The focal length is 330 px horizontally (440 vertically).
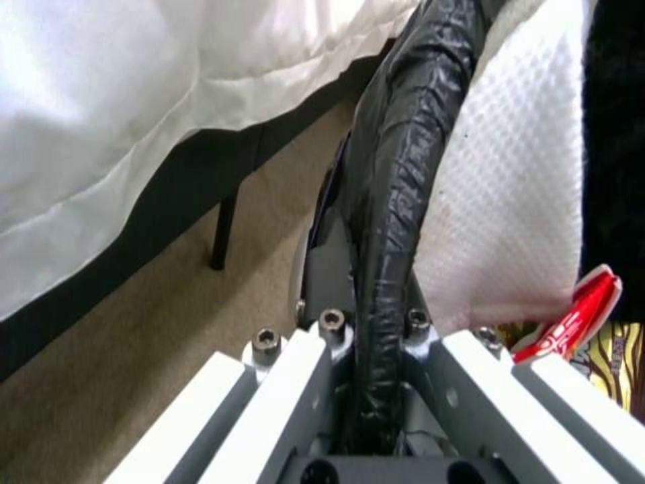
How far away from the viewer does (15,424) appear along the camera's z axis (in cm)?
39.0

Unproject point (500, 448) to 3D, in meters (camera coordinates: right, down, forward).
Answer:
(0.036, 0.032, 0.066)

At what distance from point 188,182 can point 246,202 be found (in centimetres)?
38.3

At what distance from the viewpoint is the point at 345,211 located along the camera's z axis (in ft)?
0.43

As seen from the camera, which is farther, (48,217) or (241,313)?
(241,313)

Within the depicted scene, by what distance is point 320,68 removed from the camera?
1.112 ft

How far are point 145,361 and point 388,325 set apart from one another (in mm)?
495

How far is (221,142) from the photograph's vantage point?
0.36m

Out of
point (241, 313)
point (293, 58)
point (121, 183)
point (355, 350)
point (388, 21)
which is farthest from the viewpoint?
point (241, 313)

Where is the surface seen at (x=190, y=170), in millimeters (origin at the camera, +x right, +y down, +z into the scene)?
(-135, -54, 334)

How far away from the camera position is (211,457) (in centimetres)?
6.7

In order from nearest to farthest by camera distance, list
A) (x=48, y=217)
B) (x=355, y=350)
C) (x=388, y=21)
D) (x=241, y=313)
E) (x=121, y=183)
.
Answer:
(x=355, y=350) → (x=48, y=217) → (x=121, y=183) → (x=388, y=21) → (x=241, y=313)

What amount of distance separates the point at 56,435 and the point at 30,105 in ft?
1.41

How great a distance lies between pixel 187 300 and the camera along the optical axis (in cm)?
55.6

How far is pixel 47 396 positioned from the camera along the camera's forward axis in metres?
0.41

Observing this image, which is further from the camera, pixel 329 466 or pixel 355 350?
pixel 355 350

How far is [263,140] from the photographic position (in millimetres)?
457

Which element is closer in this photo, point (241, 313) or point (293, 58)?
point (293, 58)

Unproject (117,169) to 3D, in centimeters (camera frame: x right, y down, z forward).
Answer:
(-10.2, -2.7, 16.2)

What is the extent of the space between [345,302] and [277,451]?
0.04 metres

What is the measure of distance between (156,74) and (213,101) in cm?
8.2

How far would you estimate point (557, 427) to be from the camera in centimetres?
6.2

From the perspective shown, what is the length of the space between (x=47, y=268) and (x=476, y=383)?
18.4cm
